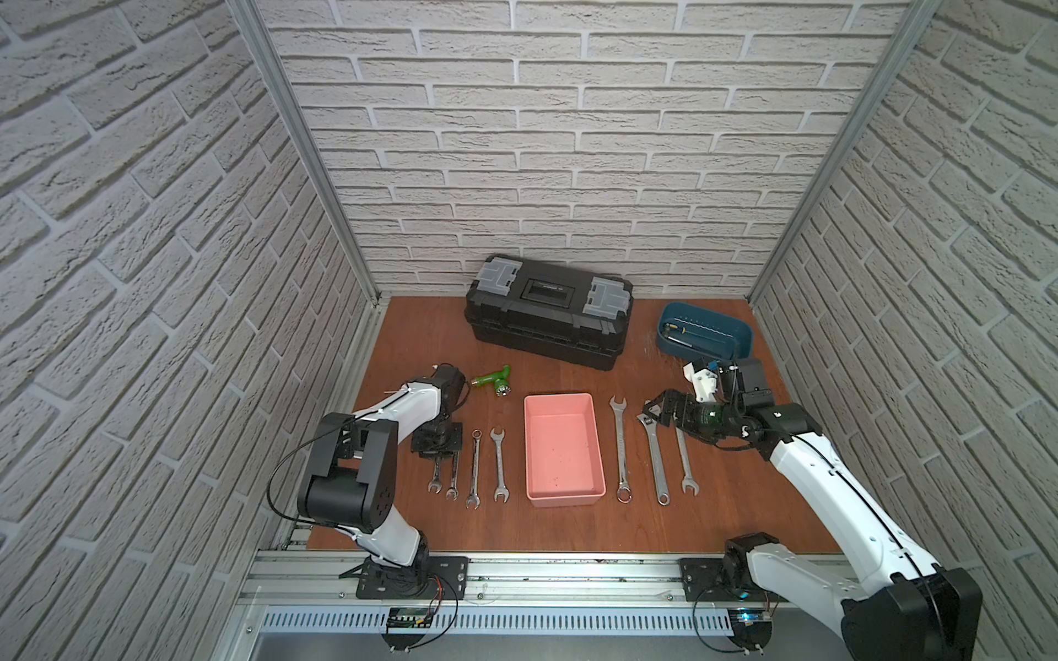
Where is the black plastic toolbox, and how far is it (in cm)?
(515, 304), 97.2 cm
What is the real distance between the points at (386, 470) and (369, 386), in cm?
61.0
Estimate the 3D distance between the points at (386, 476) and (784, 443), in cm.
51.0
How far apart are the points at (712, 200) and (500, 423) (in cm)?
77.5
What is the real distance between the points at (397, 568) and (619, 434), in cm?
53.3
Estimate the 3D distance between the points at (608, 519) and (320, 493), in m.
0.574
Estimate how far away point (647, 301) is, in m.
1.229
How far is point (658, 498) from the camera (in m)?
0.850
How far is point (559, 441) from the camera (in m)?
0.927
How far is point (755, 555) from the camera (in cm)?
63.4
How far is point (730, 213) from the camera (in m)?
1.050
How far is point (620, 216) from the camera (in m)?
1.059
